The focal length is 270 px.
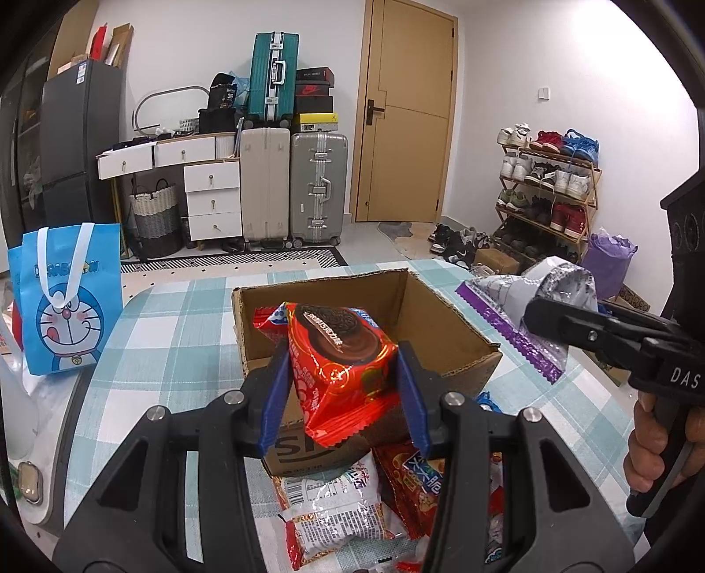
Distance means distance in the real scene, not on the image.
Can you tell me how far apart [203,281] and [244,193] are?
1282 mm

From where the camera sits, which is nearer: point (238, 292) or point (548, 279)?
point (548, 279)

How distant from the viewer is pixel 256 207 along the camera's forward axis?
164.3 centimetres

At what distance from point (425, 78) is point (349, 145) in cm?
110.0

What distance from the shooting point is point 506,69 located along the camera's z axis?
155.4 centimetres

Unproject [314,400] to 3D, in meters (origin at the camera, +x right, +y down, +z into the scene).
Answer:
(-0.011, 0.044, 0.090)

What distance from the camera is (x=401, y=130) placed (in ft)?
7.358

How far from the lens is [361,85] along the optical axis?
193.2 centimetres

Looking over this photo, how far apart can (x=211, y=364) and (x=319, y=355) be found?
26.7cm

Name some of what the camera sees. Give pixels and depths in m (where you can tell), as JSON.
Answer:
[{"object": "blue Doraemon bag", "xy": [66, 300]}, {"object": "open cardboard box", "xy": [440, 309], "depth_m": 0.261}, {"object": "red cookie packet", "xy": [339, 357], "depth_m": 0.102}]

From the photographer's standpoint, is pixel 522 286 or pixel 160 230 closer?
pixel 522 286

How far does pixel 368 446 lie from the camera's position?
7.43 inches

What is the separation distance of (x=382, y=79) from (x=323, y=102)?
2.772 ft

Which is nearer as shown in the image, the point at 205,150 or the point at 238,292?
the point at 238,292

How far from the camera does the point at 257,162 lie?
4.948 feet

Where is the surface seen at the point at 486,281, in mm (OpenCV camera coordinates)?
(78, 3, 135)

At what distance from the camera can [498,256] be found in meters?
1.558

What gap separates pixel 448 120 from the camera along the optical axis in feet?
7.650
